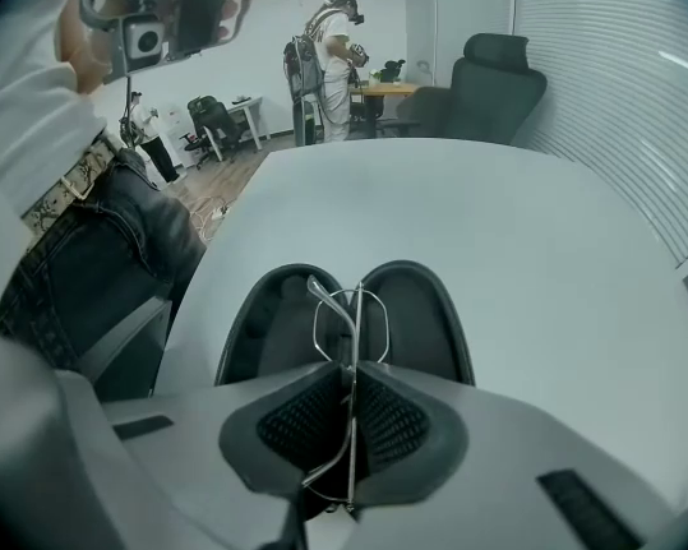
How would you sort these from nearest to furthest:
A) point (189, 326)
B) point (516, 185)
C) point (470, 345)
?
1. point (470, 345)
2. point (189, 326)
3. point (516, 185)

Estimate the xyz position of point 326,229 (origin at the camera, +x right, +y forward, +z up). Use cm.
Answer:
(-2.0, 20.9, 5.1)

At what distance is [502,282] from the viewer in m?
0.145

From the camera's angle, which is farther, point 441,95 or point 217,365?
point 441,95

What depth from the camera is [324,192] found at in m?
0.251

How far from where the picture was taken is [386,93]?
954 millimetres

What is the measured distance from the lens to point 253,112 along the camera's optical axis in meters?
2.092

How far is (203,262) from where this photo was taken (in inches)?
7.94

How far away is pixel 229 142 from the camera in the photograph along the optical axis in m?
1.984

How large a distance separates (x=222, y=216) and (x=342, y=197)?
1.682m

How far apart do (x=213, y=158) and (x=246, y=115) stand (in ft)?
3.412

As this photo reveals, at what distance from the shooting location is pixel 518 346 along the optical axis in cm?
11.4

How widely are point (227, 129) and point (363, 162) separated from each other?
8.497ft

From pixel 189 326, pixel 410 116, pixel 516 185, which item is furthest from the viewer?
pixel 410 116

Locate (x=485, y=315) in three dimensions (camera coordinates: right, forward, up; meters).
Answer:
(0.114, 0.133, -0.035)

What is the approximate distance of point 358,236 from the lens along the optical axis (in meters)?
0.196

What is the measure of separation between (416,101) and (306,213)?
1.113 m

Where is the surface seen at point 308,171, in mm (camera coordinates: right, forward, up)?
(-61, 294, 173)

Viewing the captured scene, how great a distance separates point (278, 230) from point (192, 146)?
321.9cm

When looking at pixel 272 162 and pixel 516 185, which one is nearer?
pixel 516 185

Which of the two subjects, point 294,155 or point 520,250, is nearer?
point 520,250

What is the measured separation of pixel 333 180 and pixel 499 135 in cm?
83.9

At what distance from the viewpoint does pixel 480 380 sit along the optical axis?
108 mm
